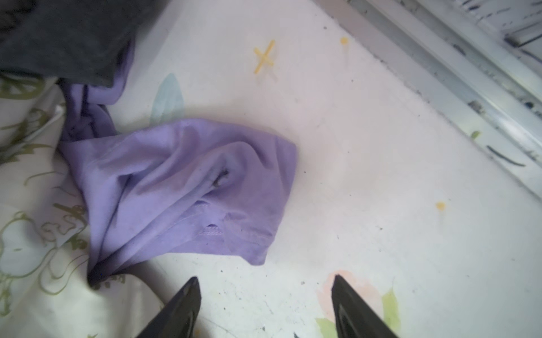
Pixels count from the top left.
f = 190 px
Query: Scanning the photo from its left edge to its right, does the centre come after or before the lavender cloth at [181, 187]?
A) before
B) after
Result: B) after
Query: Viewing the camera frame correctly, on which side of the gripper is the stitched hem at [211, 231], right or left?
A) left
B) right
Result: A) left
